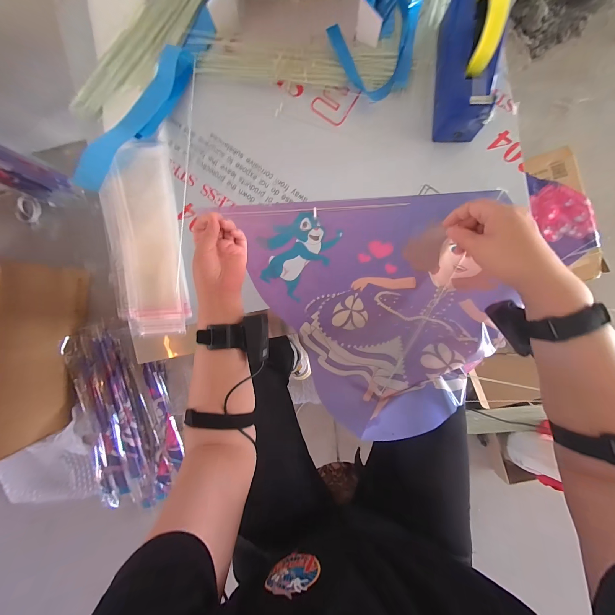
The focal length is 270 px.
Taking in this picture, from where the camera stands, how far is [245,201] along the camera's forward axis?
1.698 feet

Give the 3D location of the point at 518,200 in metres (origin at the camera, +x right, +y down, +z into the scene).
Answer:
(0.376, -0.192, 0.485)

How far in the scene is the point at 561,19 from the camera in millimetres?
852

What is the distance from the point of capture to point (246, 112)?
1.676ft

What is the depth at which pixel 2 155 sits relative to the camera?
2.612 feet

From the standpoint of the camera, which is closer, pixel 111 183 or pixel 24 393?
pixel 111 183

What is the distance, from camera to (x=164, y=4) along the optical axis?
48.4cm

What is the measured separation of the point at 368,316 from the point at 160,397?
849 millimetres

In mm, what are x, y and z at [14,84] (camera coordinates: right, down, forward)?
(-868, -662, 805)

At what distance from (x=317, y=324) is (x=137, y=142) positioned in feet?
1.53

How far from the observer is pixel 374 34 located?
1.504 ft

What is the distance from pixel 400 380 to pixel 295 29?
67.8 centimetres

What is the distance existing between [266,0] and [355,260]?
19.01 inches

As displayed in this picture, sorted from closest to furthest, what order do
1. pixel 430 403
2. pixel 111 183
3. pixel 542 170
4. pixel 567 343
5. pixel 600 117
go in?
pixel 567 343 → pixel 430 403 → pixel 111 183 → pixel 542 170 → pixel 600 117

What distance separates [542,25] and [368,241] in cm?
103.1

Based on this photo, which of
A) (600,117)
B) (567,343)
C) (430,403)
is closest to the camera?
(567,343)

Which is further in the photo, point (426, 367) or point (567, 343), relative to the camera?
point (426, 367)

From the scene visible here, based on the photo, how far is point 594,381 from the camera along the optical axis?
10.37 inches

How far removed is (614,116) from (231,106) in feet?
4.02

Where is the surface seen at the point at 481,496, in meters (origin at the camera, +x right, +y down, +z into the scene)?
(0.571, 0.620, 0.890)

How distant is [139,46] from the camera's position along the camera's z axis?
1.591 feet

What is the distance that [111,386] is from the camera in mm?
974
